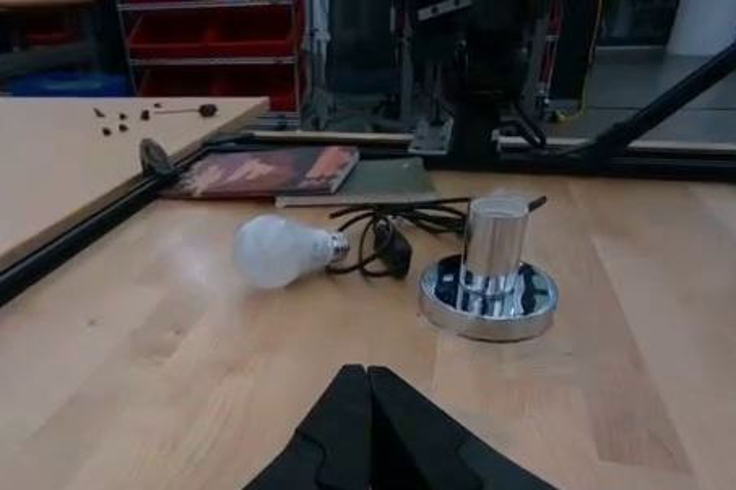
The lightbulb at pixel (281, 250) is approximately 5 cm in width.
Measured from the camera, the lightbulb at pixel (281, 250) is 41 cm away.
